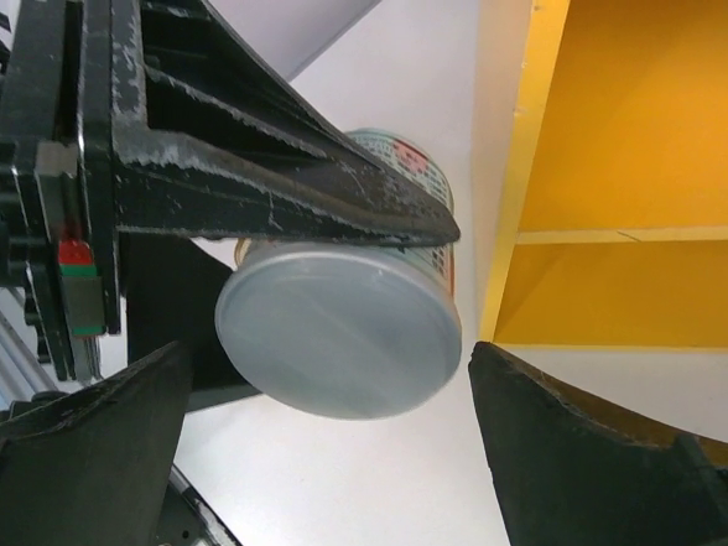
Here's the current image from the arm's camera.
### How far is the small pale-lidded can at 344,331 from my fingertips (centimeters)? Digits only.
2.5

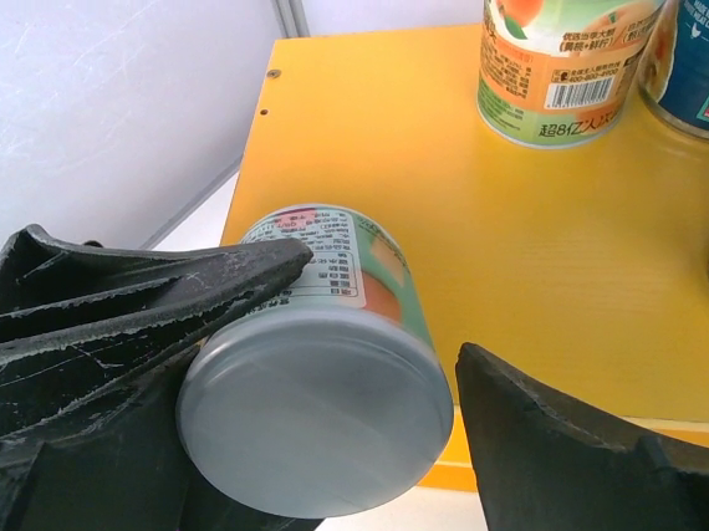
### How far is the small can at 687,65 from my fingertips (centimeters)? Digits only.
20.8

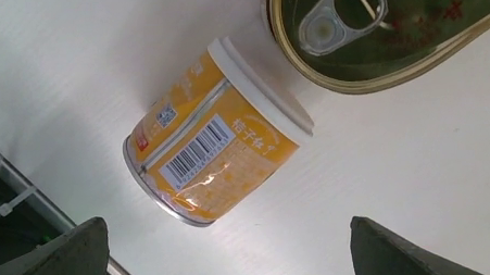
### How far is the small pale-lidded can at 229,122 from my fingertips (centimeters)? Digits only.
5.5

